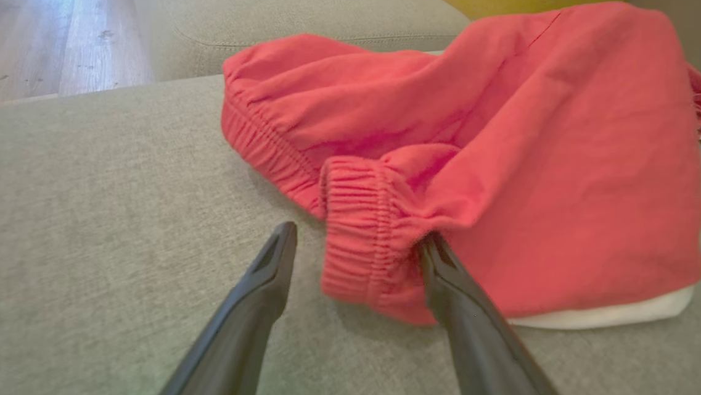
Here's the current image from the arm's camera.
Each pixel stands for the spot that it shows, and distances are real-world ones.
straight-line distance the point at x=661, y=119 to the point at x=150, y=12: 24.5 inches
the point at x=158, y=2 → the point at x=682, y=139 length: 23.5 inches
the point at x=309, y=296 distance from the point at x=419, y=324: 1.5 inches
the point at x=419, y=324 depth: 3.8 inches
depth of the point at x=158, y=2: 17.4 inches
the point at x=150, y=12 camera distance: 18.5 inches
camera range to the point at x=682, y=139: 5.1 inches
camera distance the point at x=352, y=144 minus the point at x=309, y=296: 0.8 inches
